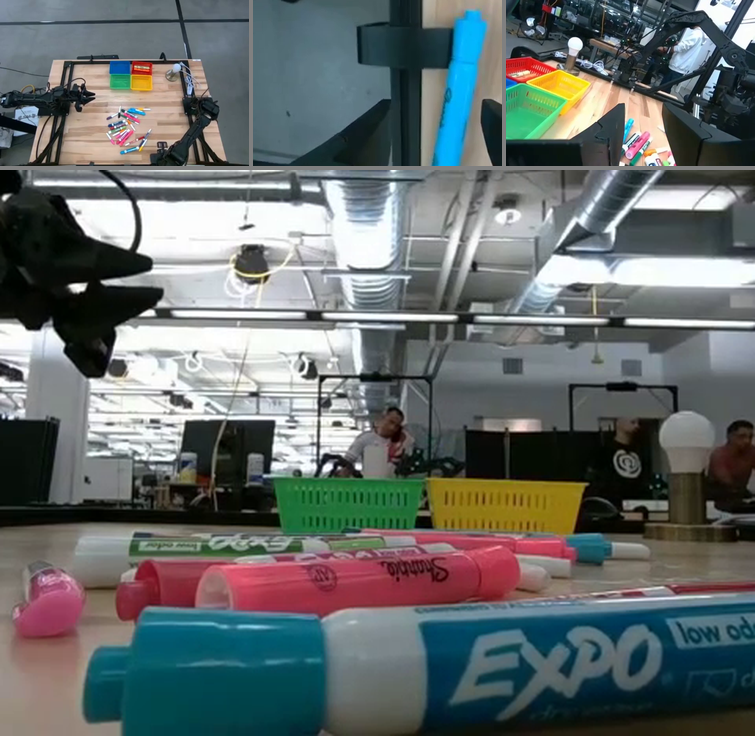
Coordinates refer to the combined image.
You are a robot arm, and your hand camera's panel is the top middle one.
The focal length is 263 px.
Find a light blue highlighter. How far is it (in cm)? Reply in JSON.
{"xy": [456, 107], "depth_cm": 15.1}
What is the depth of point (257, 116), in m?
1.222
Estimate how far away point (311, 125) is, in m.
1.174
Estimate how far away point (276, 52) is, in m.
1.139
